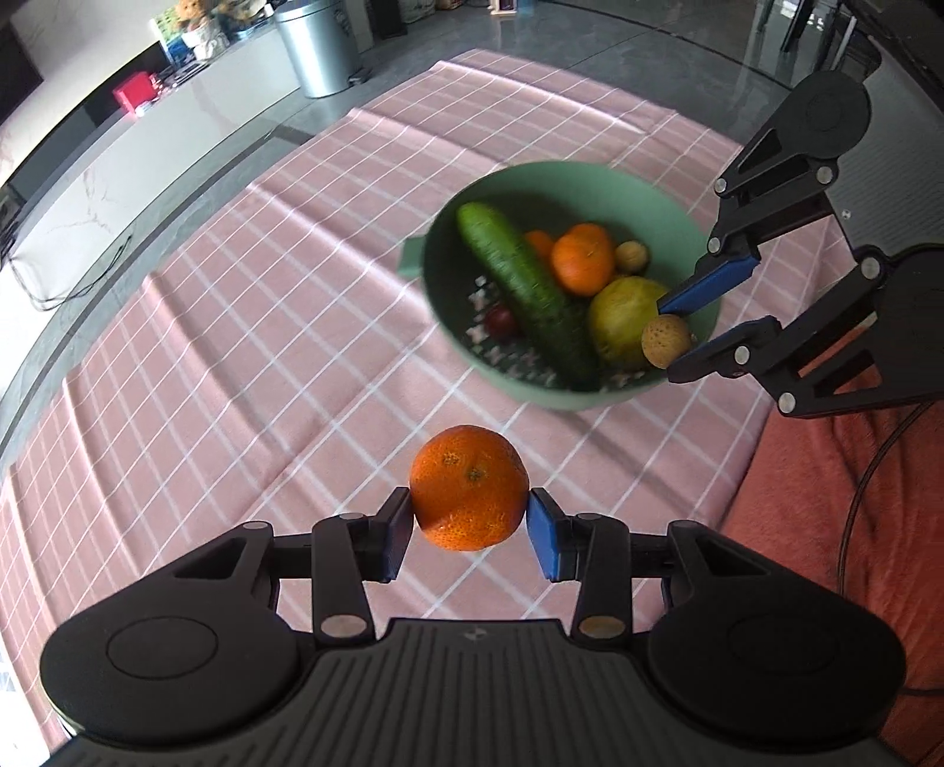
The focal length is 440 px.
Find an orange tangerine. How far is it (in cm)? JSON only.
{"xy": [468, 495], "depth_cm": 14.1}
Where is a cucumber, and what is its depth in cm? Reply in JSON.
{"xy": [524, 289], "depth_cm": 28.1}
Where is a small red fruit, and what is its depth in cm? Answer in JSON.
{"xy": [500, 318], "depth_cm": 31.2}
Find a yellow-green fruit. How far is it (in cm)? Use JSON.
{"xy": [622, 321], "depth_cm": 26.8}
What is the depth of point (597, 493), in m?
0.28
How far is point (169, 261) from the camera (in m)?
0.42
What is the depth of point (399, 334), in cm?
34.1
